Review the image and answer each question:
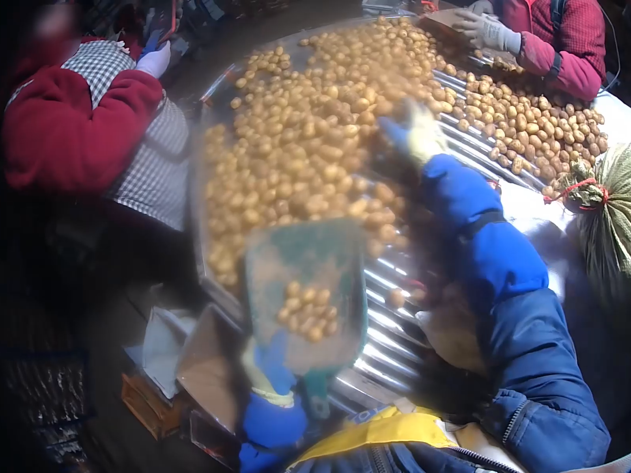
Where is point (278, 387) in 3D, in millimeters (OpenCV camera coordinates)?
(-62, 229, 317)

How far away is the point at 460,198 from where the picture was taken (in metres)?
0.272

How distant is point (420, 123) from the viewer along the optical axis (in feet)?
1.198

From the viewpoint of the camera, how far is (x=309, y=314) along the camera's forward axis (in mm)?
390

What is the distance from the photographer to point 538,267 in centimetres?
18.4

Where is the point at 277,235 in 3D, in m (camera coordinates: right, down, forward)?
(-0.060, -0.002, 0.385)

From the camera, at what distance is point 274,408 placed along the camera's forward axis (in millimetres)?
302

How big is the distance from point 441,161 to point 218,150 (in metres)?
0.497

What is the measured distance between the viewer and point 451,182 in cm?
28.6

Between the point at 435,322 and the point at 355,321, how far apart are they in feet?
0.431

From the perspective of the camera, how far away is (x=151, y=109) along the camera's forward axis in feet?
1.147

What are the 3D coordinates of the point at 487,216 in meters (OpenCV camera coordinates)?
(0.221, -0.026, 0.256)

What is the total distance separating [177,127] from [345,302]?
59.9cm

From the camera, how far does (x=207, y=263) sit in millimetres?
483

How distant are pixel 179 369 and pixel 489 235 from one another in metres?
0.689

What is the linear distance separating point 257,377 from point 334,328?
150 mm

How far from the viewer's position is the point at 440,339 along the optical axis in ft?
1.087
